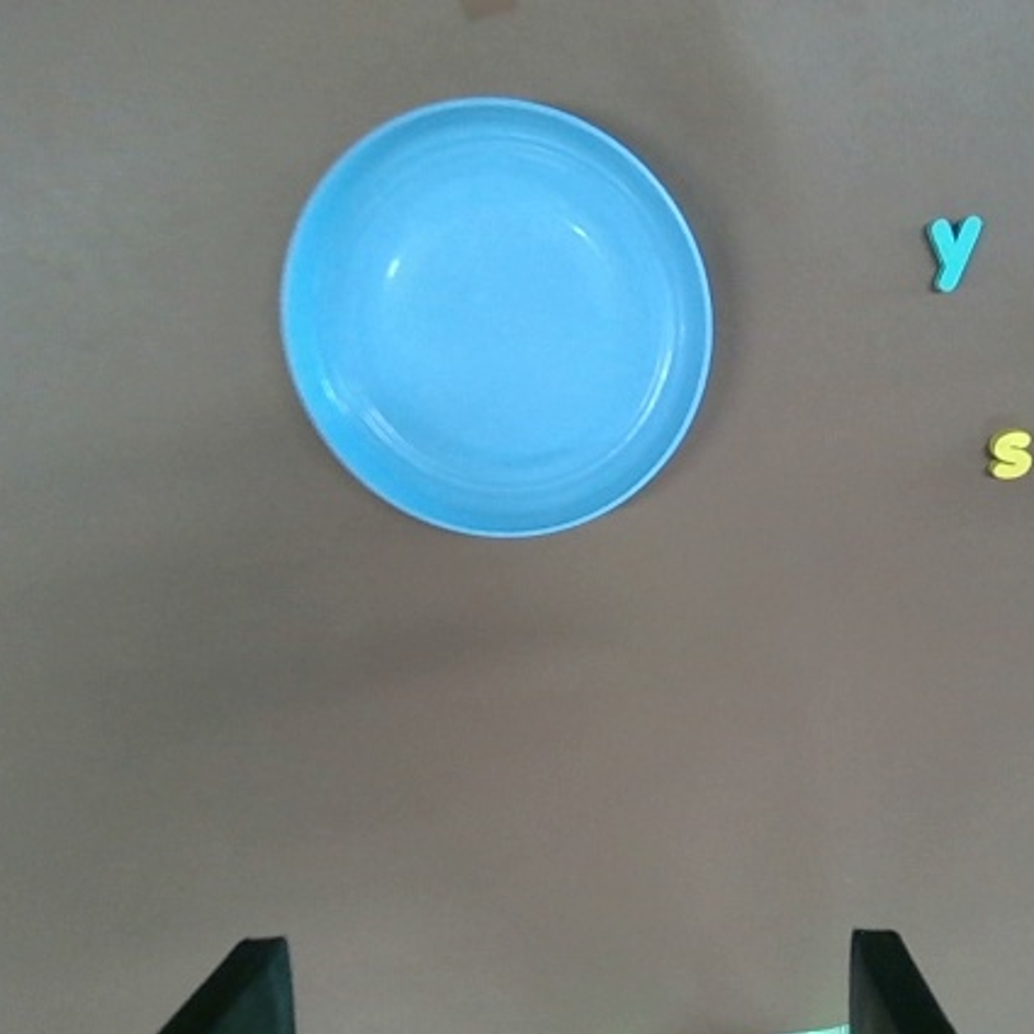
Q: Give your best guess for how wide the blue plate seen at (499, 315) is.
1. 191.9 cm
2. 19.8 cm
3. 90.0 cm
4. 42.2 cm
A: 2
